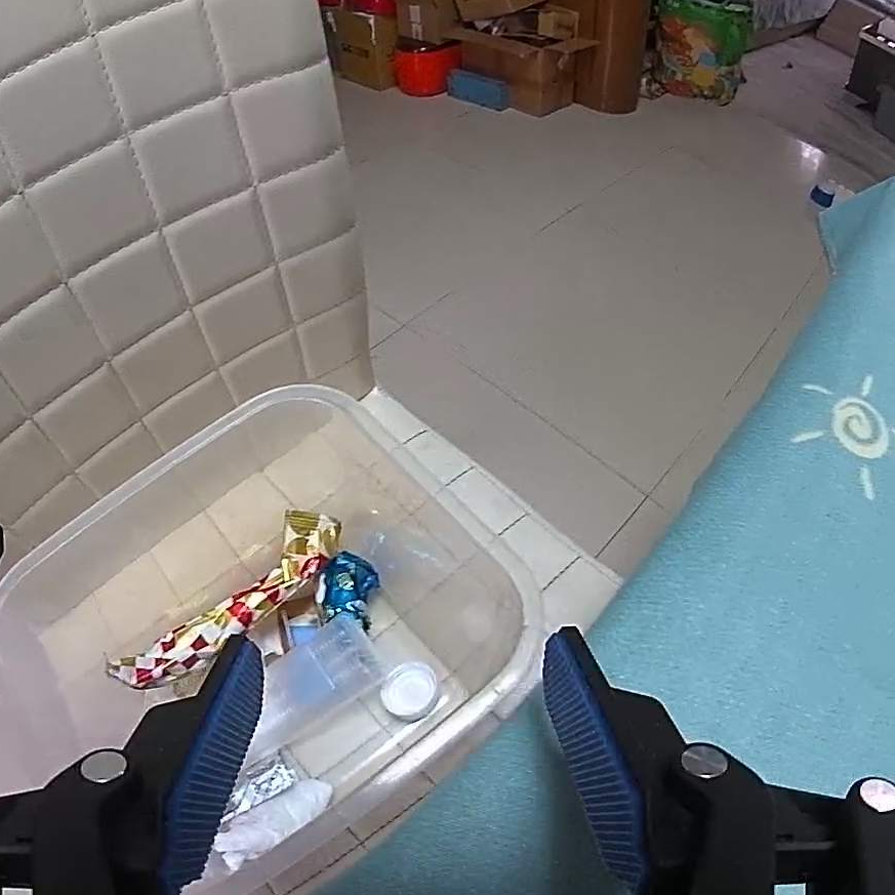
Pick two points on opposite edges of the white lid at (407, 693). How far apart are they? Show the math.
Real size ≈ 4.3 cm
Edge pixels: (384, 709), (436, 675)
Size in pixels = √((436 - 384)² + (709 - 675)²) = 62 px
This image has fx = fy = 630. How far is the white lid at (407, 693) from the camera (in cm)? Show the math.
Depth = focal length × real size / size in pixels = 630 × 4.3 / 62 = 43.7 cm
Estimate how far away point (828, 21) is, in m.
2.467
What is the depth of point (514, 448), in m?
1.095
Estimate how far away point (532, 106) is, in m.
1.725
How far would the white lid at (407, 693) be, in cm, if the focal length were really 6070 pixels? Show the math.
Depth = focal length × real size / size in pixels = 6070 × 4.3 / 62 = 421.0 cm
